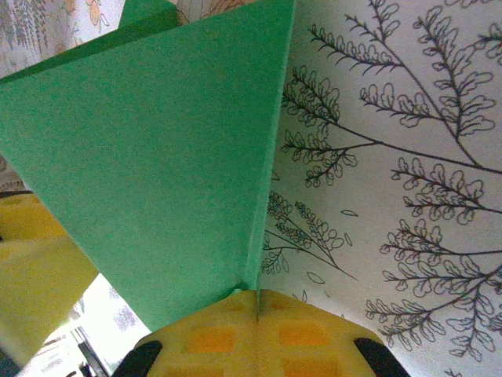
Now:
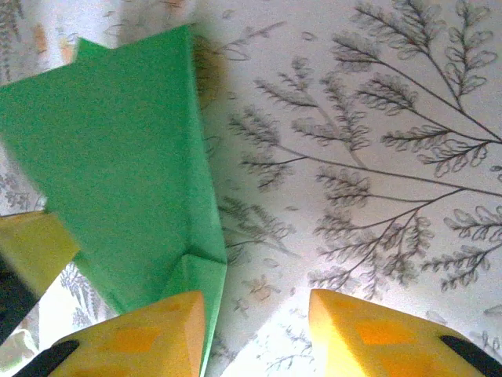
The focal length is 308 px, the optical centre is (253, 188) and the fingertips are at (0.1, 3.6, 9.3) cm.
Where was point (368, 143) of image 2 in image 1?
[489, 125]
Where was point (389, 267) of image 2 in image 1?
[499, 320]
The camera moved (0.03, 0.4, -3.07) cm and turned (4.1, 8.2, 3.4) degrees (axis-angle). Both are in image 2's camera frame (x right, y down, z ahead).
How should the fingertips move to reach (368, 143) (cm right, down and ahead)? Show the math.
Match in image 1: (489, 125)
Lens distortion: small
With the camera's turn undone = (489, 125) rotated by (-4.1, -8.2, -3.4) degrees = (420, 141)
Parallax in x = 420 - 368 = 52 px
Pixels from centre = 420 - 253 = 167 px
Depth = (focal length · move right - pixels from centre · move ahead) / parallax = (308 · 0.03 - 167 · (-3.07)) / 52 = (9.24 - (-512.69)) / 52 = 521.93 / 52 = 10.0 cm
Right of the camera = (x - centre x) · depth / focal length = (368 - 253) · 10.0 / 308 = 3.7 cm
Down from the camera = (y - centre y) · depth / focal length = (143 - 188) · 10.0 / 308 = -1.5 cm
From the fingertips = (right, down, depth) - fingertips = (3.7, -1.5, 10.0) - (0.1, 3.6, 9.3) = (3.6, -5.1, 0.7) cm
Between the fingers? no
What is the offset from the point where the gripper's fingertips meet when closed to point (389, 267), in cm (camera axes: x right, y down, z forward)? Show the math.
Match in image 1: (499, 320)
Lens distortion: small
With the camera's turn undone = (499, 320) rotated by (-4.1, -8.2, -3.4) degrees = (447, 320)
Parallax in x = 447 - 389 = 58 px
Pixels from centre = 447 - 253 = 194 px
Depth = (focal length · move right - pixels from centre · move ahead) / parallax = (308 · 0.03 - 194 · (-3.07)) / 58 = (9.24 - (-595.58)) / 58 = 604.82 / 58 = 10.4 cm
Right of the camera = (x - centre x) · depth / focal length = (389 - 253) · 10.4 / 308 = 4.6 cm
Down from the camera = (y - centre y) · depth / focal length = (267 - 188) · 10.4 / 308 = 2.7 cm
From the fingertips = (right, down, depth) - fingertips = (4.6, 2.7, 10.4) - (0.1, 3.6, 9.3) = (4.5, -0.9, 1.1) cm
Between the fingers? maybe
